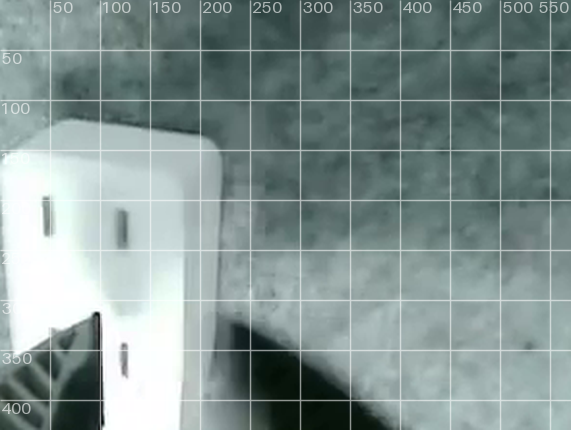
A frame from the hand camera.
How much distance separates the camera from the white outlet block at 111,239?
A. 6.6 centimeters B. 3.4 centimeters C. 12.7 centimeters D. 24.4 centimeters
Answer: C
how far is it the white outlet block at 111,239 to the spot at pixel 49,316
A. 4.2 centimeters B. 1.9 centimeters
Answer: B
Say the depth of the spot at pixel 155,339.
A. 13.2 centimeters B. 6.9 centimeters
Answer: A
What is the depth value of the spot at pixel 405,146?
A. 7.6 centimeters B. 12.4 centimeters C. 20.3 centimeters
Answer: B
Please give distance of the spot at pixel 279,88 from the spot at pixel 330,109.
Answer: 0.8 centimeters
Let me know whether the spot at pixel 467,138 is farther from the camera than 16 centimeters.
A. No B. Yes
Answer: A
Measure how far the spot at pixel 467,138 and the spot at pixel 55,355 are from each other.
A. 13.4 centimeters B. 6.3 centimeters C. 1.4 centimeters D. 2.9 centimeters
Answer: B
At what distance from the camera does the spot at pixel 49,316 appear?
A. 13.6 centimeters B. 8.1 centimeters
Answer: A
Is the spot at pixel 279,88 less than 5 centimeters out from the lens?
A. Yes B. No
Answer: B
